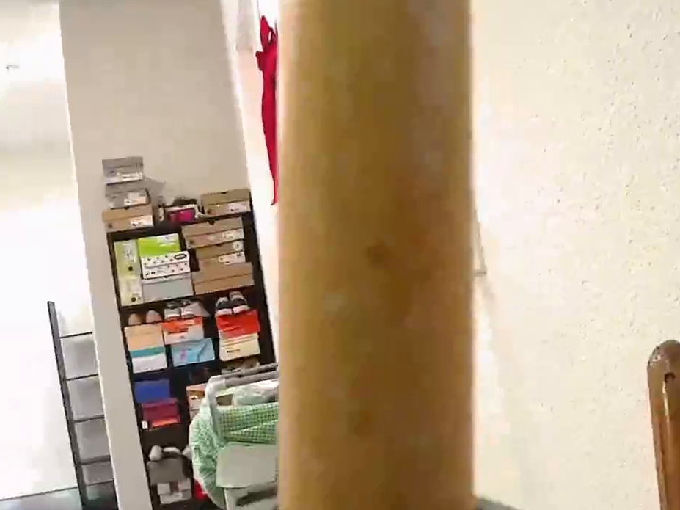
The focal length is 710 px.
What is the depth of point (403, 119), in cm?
8.7
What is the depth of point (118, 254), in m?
3.521
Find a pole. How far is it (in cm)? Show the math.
Pixel: (373, 125)
Endpoints: (280, 216), (472, 216)
Span in pixels = 472 - 280 = 192 px
Physical span: about 2.4 cm
Depth = focal length * physical span / span in pixels = 710 * 2.4 / 192 = 8.9 cm
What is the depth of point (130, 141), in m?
3.719
